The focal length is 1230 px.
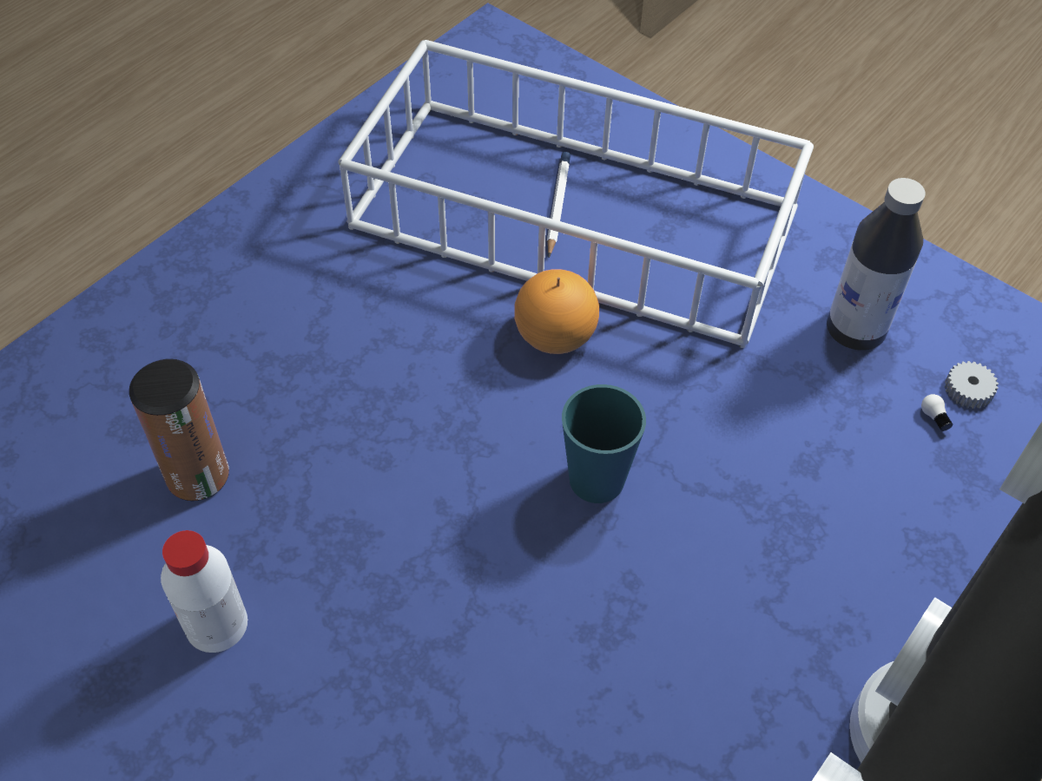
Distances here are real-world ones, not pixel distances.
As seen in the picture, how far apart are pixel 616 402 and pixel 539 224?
199 mm

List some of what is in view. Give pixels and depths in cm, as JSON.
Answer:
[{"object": "bulb", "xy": [936, 411], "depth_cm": 107.4}, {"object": "gear", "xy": [971, 384], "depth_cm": 109.4}]

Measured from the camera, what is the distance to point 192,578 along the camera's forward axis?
2.863 feet

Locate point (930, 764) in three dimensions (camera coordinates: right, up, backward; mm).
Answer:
(155, -142, -465)

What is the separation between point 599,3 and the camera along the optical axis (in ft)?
9.183

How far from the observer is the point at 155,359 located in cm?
111.8

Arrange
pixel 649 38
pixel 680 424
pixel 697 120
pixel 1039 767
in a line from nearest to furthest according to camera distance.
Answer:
pixel 1039 767 < pixel 680 424 < pixel 697 120 < pixel 649 38

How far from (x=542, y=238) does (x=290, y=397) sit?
10.59 inches

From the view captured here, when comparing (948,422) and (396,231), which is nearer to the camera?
(948,422)

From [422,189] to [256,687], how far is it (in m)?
0.467

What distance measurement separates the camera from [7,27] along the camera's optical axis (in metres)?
2.727

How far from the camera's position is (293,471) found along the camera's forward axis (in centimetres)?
104.9

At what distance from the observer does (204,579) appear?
87.8 cm

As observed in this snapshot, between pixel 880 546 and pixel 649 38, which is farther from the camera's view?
pixel 649 38

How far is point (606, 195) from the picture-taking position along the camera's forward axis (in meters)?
1.248

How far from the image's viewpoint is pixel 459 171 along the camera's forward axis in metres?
1.266

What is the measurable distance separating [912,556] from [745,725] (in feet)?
0.687

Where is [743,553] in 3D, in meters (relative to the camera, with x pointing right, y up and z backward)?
(0.183, -0.133, -1.007)
